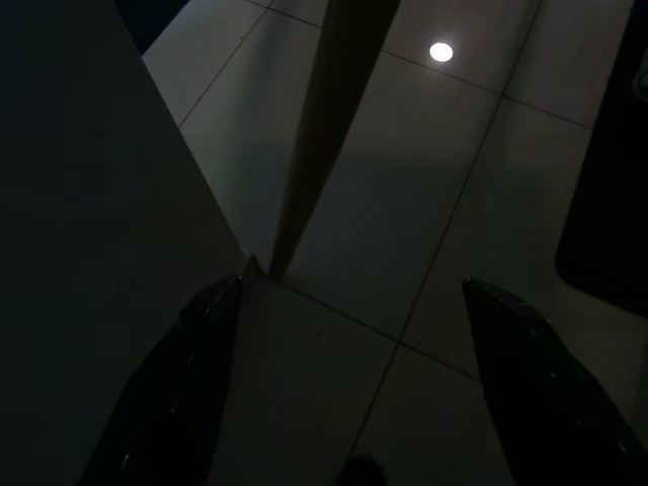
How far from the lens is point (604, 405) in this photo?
6.8 cm

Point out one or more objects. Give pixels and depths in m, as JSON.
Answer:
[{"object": "table leg", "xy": [324, 133], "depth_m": 0.385}]

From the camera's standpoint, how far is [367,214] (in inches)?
32.50

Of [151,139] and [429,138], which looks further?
[429,138]

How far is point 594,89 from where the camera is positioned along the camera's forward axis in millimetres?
881

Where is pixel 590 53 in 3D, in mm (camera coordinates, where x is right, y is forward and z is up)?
(601, 910, 434)

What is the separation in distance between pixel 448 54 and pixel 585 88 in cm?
30.8

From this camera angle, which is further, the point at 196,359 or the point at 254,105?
the point at 254,105

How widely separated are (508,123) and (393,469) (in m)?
0.72

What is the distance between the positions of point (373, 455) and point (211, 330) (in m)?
0.67

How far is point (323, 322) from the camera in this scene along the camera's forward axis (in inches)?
29.60

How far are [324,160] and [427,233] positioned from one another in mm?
436

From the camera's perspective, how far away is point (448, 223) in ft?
2.67

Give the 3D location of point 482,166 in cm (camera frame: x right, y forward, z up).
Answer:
(33.0, 85.0, 16.4)

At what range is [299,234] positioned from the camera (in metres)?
0.62

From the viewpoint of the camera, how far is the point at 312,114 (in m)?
0.37

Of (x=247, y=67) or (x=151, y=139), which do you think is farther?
(x=247, y=67)

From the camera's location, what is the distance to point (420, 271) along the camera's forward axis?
78.0 centimetres
